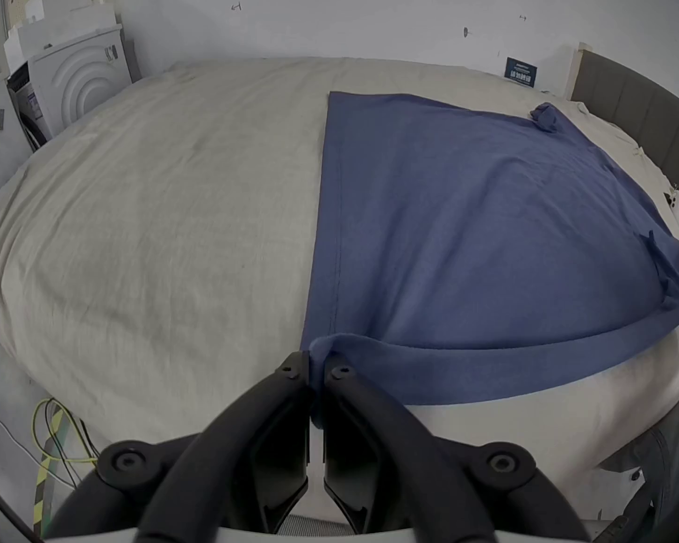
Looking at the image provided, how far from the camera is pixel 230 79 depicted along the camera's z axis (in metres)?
0.521

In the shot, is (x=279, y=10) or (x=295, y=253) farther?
(x=279, y=10)

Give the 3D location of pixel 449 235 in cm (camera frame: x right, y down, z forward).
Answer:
(8.9, -2.7, 20.2)

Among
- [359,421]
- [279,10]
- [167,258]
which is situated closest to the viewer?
[359,421]

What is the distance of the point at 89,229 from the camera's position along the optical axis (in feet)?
0.634

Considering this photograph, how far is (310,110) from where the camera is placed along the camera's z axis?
0.354 meters

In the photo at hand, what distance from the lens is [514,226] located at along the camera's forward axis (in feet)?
0.703

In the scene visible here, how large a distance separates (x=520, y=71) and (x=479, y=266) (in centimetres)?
127.5

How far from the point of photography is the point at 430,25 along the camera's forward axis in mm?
704

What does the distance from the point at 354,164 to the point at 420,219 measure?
97 millimetres

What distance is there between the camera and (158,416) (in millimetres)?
116

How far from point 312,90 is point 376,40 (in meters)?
0.714

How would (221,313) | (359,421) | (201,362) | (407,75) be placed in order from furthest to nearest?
(407,75)
(221,313)
(201,362)
(359,421)

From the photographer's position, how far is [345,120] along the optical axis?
12.64 inches

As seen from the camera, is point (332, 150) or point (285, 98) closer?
point (332, 150)

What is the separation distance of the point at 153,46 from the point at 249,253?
1461 millimetres

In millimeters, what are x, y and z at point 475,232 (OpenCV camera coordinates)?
(116, -30, 207)

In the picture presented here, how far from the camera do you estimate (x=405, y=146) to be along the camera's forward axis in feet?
0.930

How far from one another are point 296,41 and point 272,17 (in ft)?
0.514

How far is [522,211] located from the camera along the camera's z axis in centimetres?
22.8

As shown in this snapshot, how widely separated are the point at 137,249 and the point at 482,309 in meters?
0.276

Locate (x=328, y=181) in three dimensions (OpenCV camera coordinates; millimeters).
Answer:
(-10, -86, 242)

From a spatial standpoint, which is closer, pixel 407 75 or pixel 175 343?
pixel 175 343
